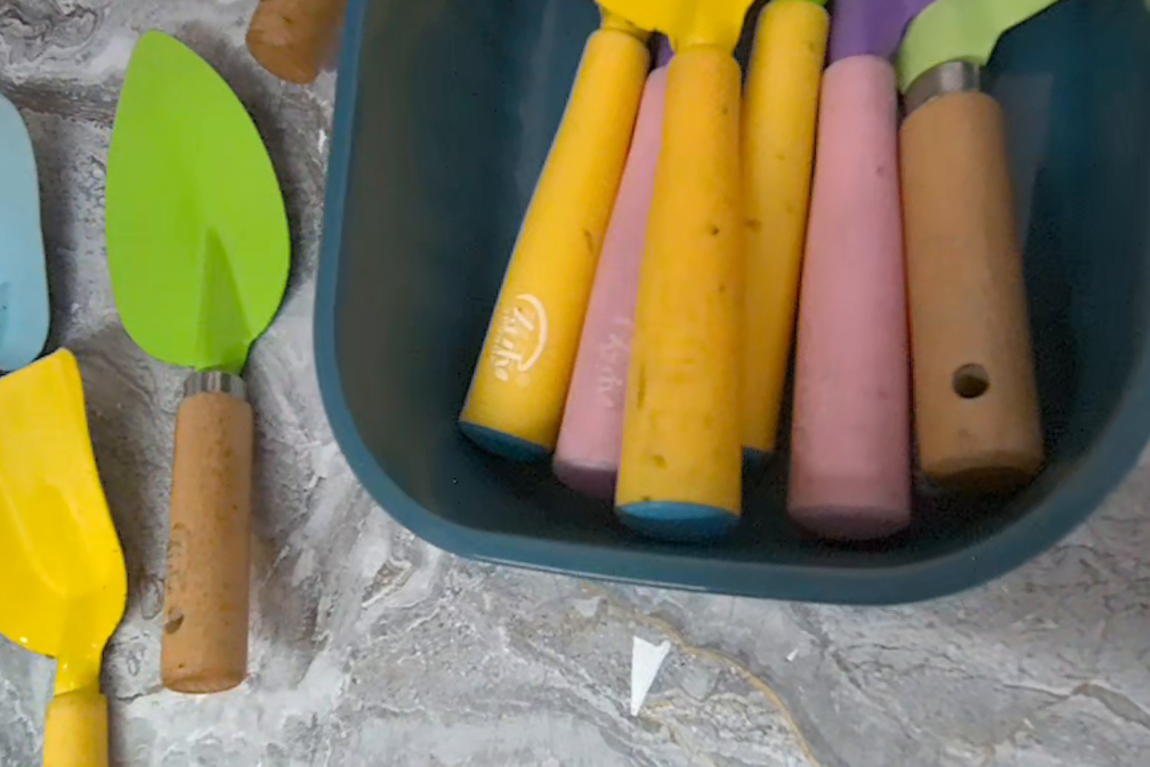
(1) If I'm facing the camera, should I look to my left or right of the cork-brown handle at (978, 433) to find the shovel at (12, 456)?
Solution: Right
(2) Does dragging the cork-brown handle at (978, 433) rightward take it away from the middle of the image?
Solution: Yes
(3) With two side-by-side cameras at this spot, which would have the bigger pixel offset between views: the cork-brown handle at (978, 433) or the shovel at (12, 456)?
Solution: The cork-brown handle
